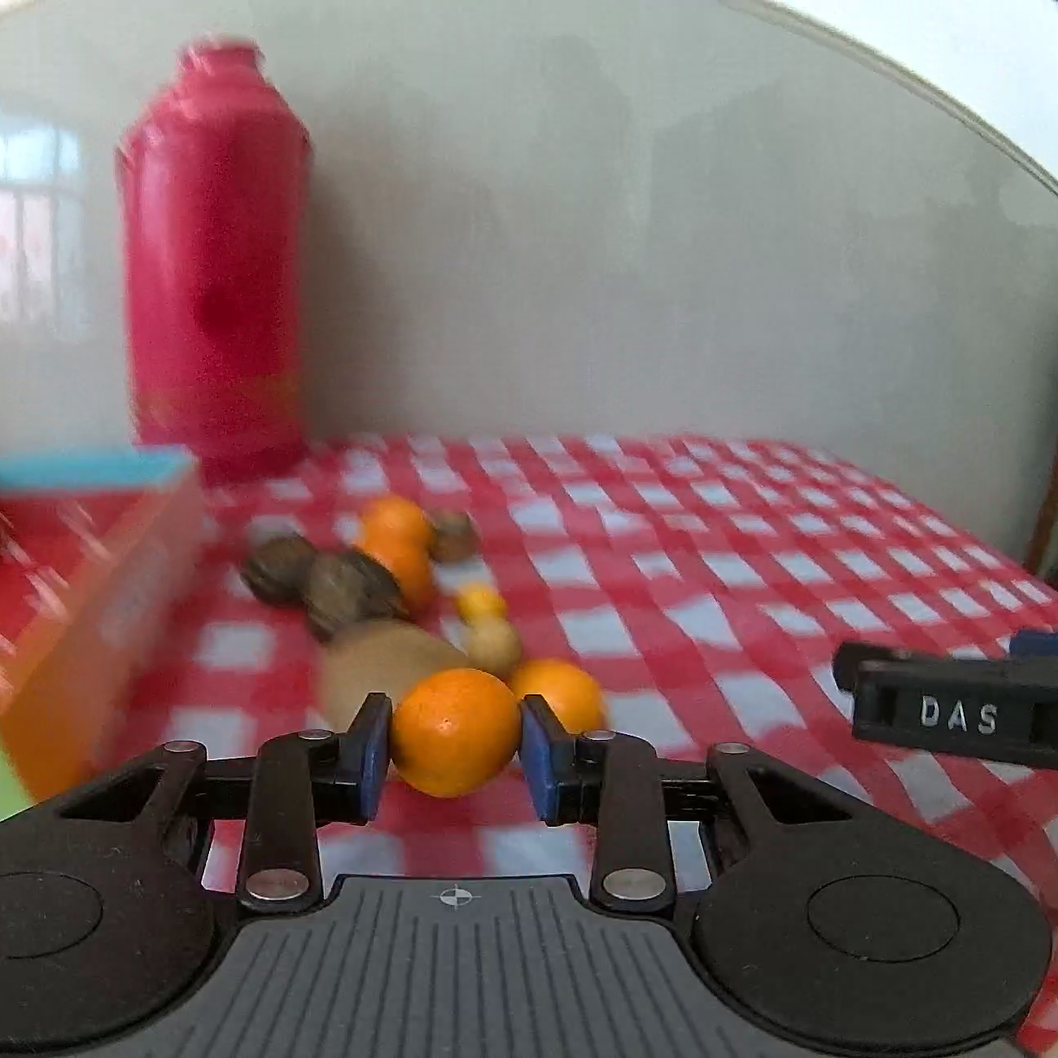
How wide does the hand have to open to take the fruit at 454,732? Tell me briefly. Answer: Close to 31 millimeters.
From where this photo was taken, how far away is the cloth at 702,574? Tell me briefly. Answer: 328 millimeters from the camera.
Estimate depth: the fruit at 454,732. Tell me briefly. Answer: Looks like 127 millimeters.
